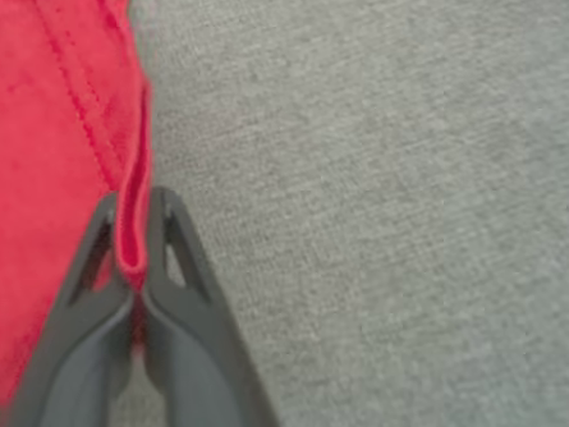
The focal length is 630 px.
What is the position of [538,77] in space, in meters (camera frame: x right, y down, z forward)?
(0.063, -0.035, 0.180)

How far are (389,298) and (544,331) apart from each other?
30mm

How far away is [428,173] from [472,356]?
44 millimetres

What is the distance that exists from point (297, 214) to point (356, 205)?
14mm

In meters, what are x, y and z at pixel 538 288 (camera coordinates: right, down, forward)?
(0.051, 0.015, 0.151)

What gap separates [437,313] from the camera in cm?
14.8

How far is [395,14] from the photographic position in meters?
0.194

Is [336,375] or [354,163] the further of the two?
[354,163]

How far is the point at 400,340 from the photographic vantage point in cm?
14.5

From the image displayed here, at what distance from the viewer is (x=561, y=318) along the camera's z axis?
0.486 feet

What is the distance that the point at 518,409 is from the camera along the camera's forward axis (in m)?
0.139

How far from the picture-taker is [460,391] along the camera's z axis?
140 millimetres

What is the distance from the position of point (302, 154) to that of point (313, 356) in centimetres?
5.2

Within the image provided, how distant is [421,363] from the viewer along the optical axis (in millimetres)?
143

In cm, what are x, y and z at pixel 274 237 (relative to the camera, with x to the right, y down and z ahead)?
(-0.3, 0.6, 15.6)

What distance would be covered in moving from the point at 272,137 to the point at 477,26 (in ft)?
0.218

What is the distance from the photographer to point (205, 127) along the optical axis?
17.3 cm

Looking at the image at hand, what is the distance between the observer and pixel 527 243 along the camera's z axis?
0.156 meters
